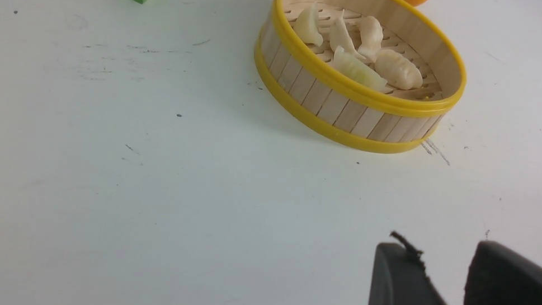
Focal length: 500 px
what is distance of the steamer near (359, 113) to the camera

roughly 47.2 centimeters

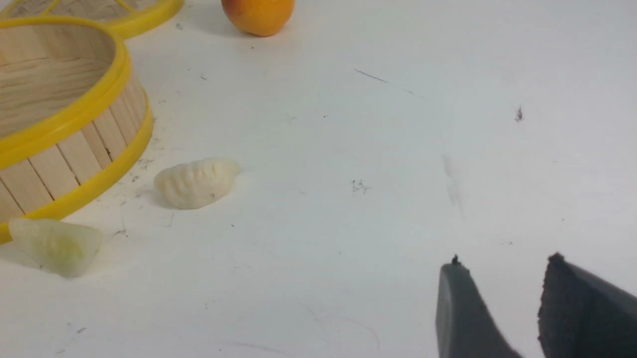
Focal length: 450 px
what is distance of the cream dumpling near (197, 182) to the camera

roughly 30.7 centimeters

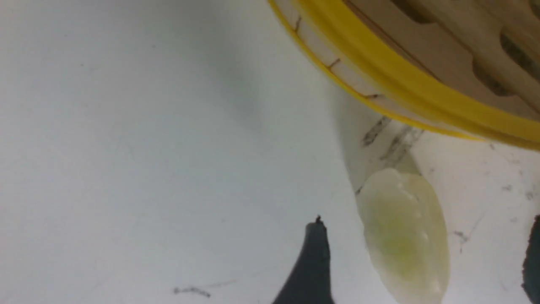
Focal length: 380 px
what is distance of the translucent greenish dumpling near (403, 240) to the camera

roughly 15.0 centimeters

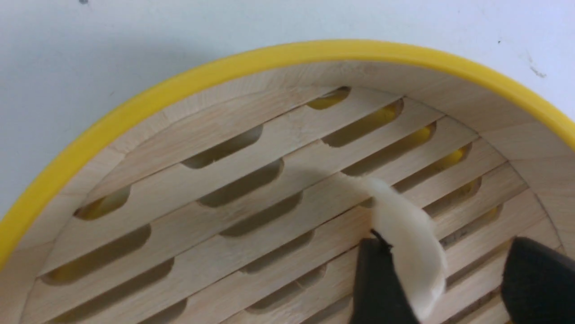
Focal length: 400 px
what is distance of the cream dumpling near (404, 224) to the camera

roughly 13.8 centimeters

